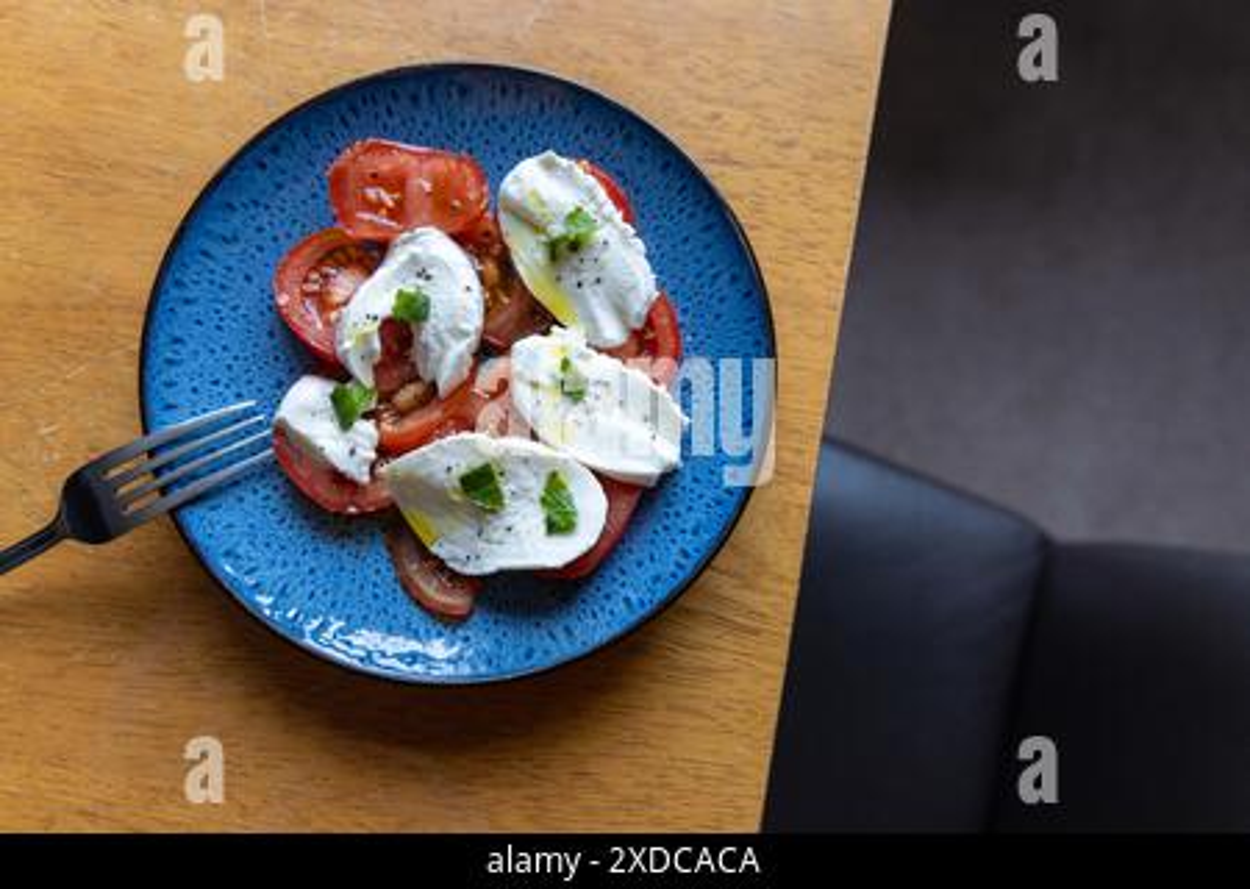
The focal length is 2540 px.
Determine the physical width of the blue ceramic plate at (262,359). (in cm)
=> 22.1 cm
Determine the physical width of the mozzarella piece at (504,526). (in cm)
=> 4.7 cm
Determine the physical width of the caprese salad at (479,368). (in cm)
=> 14.1 cm
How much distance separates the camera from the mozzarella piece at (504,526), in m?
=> 0.876 m
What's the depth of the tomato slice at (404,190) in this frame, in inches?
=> 35.1 in
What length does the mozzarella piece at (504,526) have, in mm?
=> 76 mm
